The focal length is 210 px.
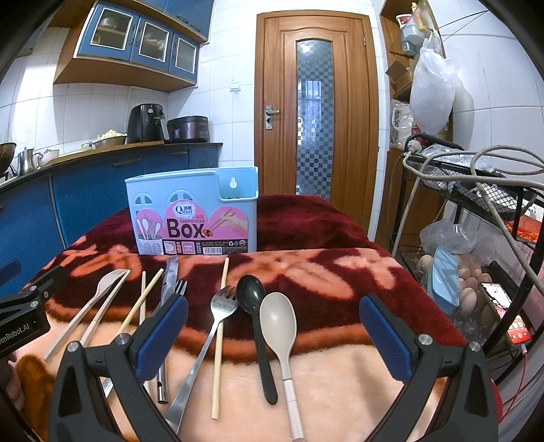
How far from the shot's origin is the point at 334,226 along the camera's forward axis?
1.130ft

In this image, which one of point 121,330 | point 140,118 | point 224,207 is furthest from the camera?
point 140,118

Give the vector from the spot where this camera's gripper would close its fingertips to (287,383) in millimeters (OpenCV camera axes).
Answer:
(8, 57, -21)

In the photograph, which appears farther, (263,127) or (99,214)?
(263,127)

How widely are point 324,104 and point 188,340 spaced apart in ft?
4.904

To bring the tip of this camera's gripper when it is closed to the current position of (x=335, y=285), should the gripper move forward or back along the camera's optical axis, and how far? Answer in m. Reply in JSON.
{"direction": "forward", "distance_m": 0.076}

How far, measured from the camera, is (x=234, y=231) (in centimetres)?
26.6

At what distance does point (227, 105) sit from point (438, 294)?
162.9cm

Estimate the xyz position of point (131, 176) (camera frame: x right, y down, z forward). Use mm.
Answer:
(-609, -257, 720)

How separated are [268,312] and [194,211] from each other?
0.160m

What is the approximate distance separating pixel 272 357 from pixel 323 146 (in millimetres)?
1420

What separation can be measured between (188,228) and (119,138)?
0.951 m

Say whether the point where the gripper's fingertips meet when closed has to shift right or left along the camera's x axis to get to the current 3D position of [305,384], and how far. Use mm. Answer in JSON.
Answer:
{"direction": "right", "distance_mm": 20}

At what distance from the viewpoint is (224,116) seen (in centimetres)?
135.4

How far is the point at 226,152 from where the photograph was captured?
1466 millimetres

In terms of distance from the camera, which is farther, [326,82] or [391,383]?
[326,82]

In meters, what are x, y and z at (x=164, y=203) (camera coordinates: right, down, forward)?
(-0.140, -0.042, 0.242)

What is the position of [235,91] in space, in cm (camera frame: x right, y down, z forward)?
(-27.5, -106.9, 125.9)

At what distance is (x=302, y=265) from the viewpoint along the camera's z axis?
0.242 metres

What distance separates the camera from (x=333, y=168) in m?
1.351

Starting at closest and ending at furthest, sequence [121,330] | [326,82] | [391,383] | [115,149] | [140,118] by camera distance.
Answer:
[391,383] → [121,330] → [115,149] → [140,118] → [326,82]

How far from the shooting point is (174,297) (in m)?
0.096

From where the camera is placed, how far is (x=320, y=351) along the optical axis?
133mm

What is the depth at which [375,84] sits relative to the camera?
40.04 inches

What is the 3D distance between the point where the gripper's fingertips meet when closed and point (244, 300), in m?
0.050

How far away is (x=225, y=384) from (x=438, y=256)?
1.428 feet

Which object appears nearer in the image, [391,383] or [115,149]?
[391,383]
